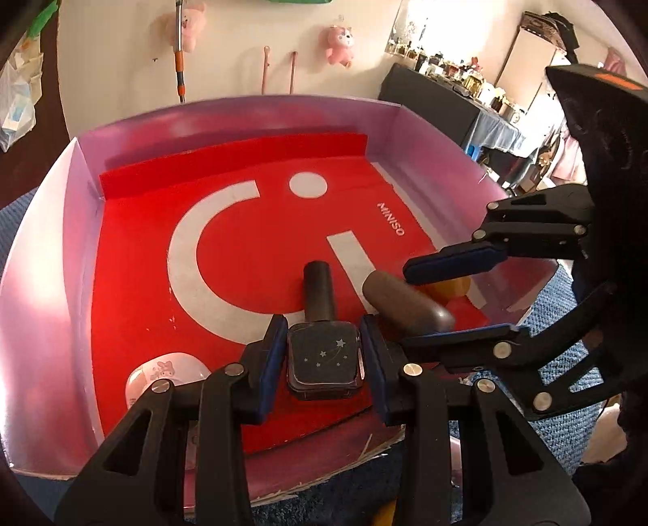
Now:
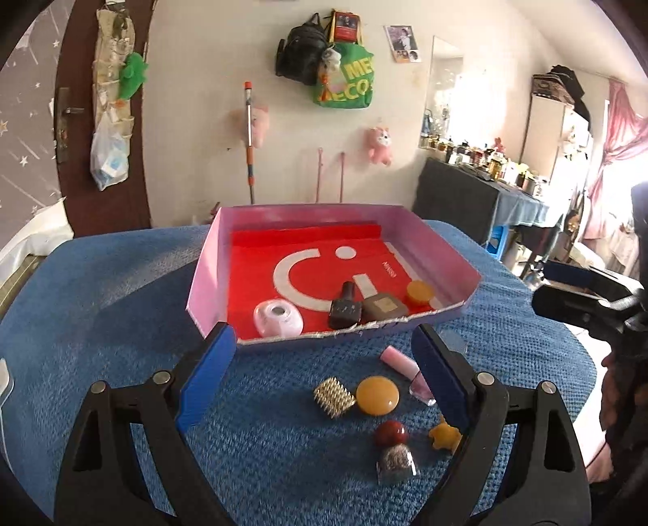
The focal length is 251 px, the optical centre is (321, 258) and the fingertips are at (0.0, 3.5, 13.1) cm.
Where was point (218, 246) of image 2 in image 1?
[67, 213]
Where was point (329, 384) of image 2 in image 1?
out of view
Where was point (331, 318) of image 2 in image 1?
[295, 396]
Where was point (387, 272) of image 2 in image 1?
[389, 224]
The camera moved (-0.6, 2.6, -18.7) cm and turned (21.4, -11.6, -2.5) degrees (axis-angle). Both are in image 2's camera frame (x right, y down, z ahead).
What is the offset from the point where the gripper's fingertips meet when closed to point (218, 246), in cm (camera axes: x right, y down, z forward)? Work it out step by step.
In image 1: (67, 213)
Lens distortion: too large to triangulate
Depth by eye ≈ 32.5 cm
Right of the camera ≈ -14.2 cm
Down from the camera ≈ -1.7 cm
Offset = (right, down, depth) - fingertips = (-14.2, -1.7, 32.5) - (0.0, 3.5, 13.1) = (-14.2, -5.2, 19.4) cm
Between the fingers? no
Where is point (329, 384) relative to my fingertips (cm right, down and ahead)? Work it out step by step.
In image 1: out of view, so can't triangulate
Depth by eye ≈ 18.7 cm
Right of the camera ≈ 0.7 cm
Down from the camera ≈ 10.3 cm
Offset = (right, down, depth) - fingertips = (0.7, 10.3, 18.7) - (0.0, 3.5, 13.1) = (0.7, 6.8, 5.6) cm
Between the fingers? no
